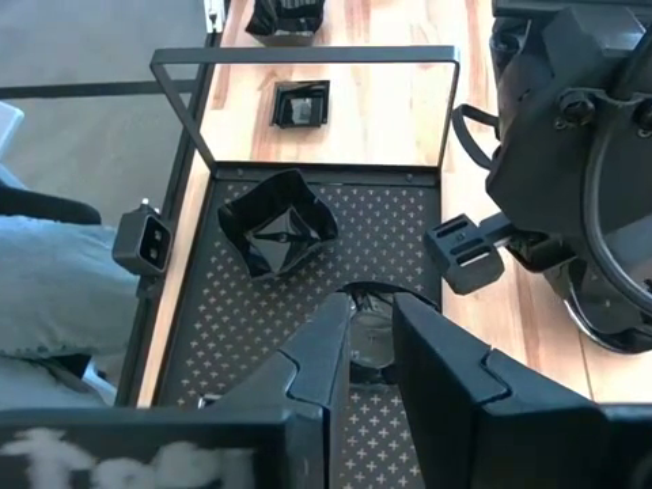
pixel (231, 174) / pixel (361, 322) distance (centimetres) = 20.9
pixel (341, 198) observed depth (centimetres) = 43.4
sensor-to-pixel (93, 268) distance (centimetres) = 62.3
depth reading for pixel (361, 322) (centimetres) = 36.7
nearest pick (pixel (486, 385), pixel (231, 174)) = pixel (486, 385)
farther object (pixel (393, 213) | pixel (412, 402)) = pixel (393, 213)
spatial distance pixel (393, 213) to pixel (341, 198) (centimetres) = 5.3
